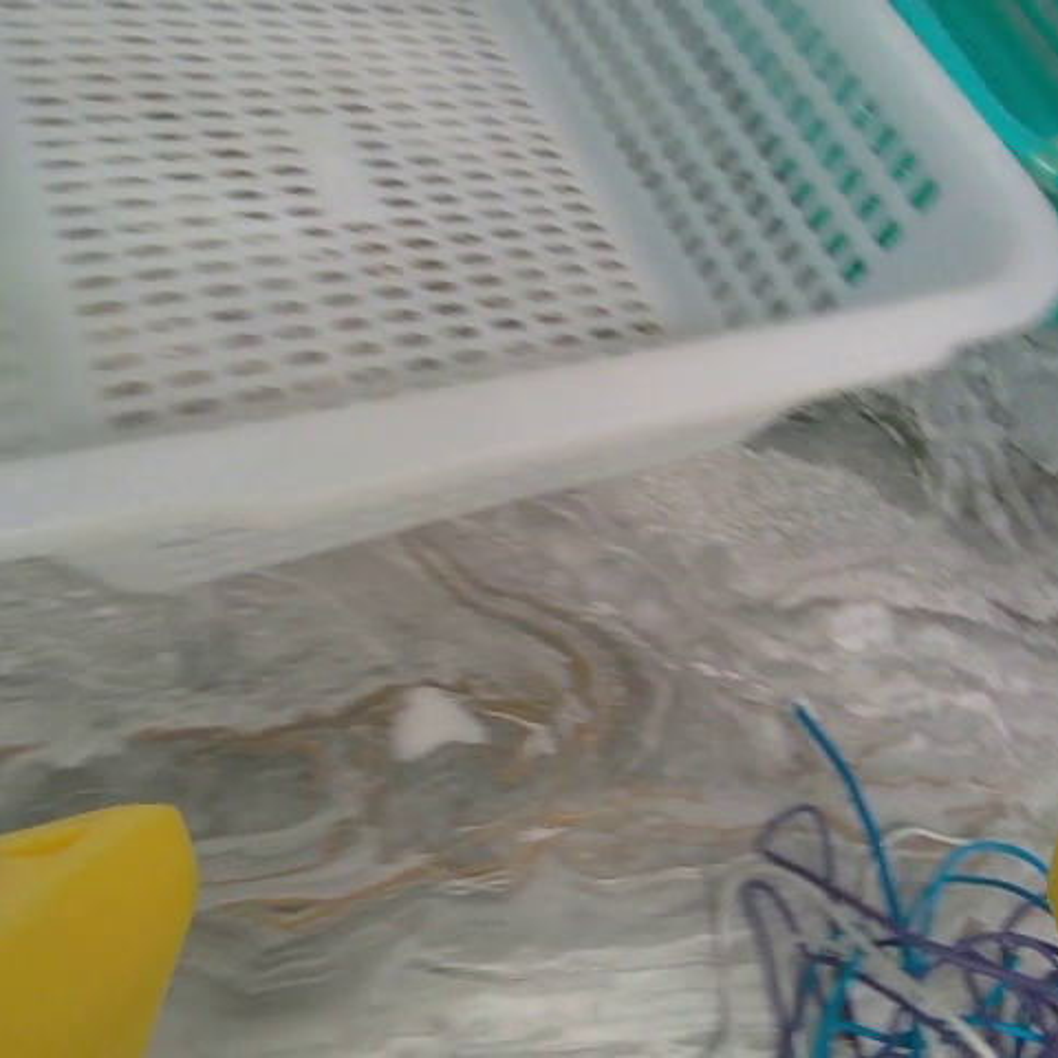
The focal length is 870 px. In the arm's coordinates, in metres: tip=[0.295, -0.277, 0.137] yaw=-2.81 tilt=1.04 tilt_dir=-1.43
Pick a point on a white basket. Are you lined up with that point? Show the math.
White basket: at (276, 281)
Spot straight below the gripper: (455, 968)
Error right in the image ≈ -0.074 m
Error up in the image ≈ 0.182 m
Image right, in the arm's axes = (cos(yaw), sin(yaw)) = (cos(-2.81), sin(-2.81)) = (-0.946, -0.326)
Image up, in the arm's axes = (-sin(yaw), cos(yaw)) = (0.326, -0.946)
Move = error right × image right + error up × image up = -0.074 × (-0.946, -0.326) + 0.182 × (0.326, -0.946) = (0.129, -0.148) m
New position = tip + move = (0.295, -0.277) + (0.129, -0.148) = (0.424, -0.425) m
Distance to move = √(0.129² + (-0.148)²) = 0.196 m
Lined up (within 0.02 m)? 0.196 ≥ 0.02, so no
